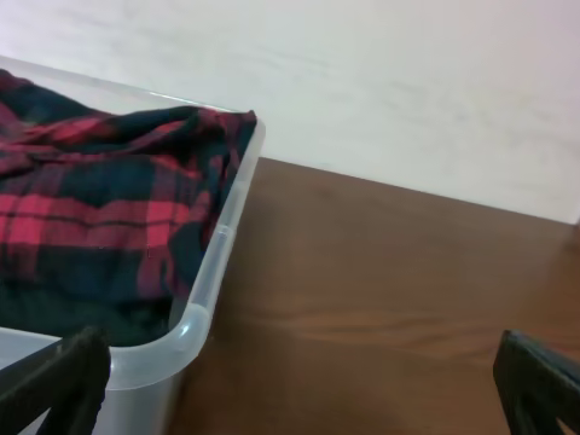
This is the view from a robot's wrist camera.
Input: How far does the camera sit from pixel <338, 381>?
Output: 11.8 in.
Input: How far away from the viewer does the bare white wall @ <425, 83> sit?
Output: 22.2 in.
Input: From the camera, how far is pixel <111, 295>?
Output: 8.0 in.
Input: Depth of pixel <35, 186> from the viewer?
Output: 8.2 in.
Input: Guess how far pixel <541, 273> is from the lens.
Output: 19.8 in.
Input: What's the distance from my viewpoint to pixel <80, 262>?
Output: 7.8 in.
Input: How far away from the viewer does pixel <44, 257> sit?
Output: 7.6 in.
